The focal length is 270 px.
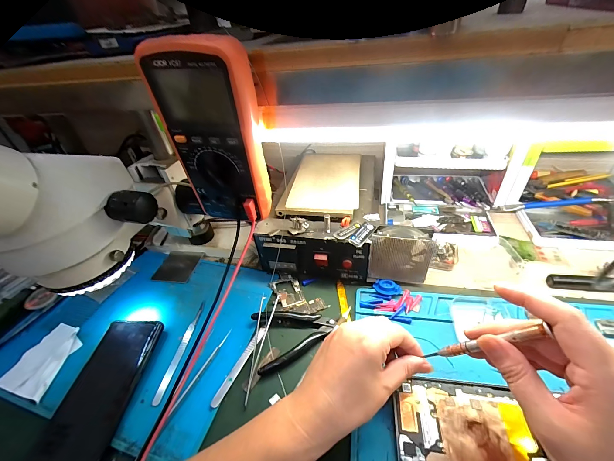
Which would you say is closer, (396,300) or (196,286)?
(396,300)

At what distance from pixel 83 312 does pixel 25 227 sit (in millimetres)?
247

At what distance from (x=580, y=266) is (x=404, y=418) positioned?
1.108 ft

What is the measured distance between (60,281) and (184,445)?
7.80 inches

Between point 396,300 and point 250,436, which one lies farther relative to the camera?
point 396,300

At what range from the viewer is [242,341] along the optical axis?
0.343 metres

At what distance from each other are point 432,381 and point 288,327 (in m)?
0.177

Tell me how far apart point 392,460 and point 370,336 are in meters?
0.117

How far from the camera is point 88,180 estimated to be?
0.756 feet

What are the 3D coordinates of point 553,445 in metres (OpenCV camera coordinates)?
(0.151, 0.131, 0.164)

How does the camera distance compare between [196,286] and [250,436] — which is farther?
[196,286]

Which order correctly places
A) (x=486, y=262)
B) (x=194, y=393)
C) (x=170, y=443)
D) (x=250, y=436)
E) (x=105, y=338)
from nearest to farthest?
(x=250, y=436)
(x=170, y=443)
(x=194, y=393)
(x=105, y=338)
(x=486, y=262)

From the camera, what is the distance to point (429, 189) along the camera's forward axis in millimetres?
540

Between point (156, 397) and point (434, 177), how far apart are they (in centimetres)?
60.5

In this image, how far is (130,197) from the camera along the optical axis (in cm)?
25.0

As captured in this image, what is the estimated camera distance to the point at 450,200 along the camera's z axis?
1.636ft

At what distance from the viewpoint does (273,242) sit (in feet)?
1.244

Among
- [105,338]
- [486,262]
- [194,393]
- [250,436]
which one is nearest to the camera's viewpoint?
[250,436]

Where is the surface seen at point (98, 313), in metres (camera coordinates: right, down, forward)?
(-0.309, 0.122, 0.397)

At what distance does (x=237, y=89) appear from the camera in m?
0.215

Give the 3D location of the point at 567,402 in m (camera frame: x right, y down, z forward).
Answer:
(0.164, 0.108, 0.169)

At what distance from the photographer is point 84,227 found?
0.805ft

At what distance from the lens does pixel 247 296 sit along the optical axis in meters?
0.399
